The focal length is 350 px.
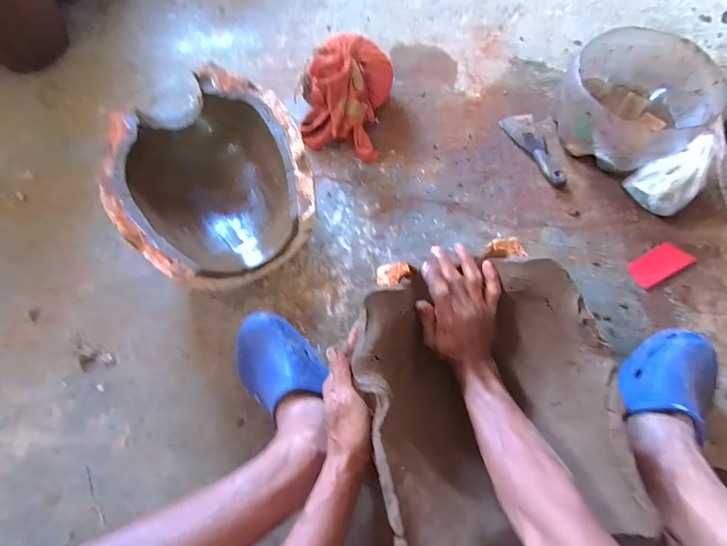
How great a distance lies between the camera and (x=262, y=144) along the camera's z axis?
607 millimetres

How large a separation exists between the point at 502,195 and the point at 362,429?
0.50 m

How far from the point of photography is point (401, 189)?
669mm

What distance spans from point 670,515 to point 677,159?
1.856 ft

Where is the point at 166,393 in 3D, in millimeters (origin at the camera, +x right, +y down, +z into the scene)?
(-304, 186, 539)

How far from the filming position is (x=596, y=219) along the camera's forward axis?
0.63 m

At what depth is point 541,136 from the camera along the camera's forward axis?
69.5 cm

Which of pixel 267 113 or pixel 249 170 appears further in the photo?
pixel 249 170

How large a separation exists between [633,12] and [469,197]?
669 mm

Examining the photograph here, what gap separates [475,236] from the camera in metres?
0.63

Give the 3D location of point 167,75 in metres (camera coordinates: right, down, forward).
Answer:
(-0.427, -0.431, 0.763)

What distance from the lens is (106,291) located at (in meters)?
0.61

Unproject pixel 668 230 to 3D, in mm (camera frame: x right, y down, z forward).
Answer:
(549, -76, 628)

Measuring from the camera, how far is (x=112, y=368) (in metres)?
0.55

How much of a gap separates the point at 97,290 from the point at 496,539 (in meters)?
0.71

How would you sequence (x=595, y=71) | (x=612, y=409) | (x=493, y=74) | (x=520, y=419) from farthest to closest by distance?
(x=493, y=74) > (x=595, y=71) > (x=520, y=419) > (x=612, y=409)

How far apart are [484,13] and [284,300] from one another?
818 millimetres

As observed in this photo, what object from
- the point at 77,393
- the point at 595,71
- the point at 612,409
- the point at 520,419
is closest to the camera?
the point at 612,409

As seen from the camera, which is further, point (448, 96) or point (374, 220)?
point (448, 96)

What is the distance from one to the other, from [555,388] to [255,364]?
0.40 metres

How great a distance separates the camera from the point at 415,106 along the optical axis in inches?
28.63

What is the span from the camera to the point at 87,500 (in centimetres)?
48.5

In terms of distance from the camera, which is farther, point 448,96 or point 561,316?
point 448,96
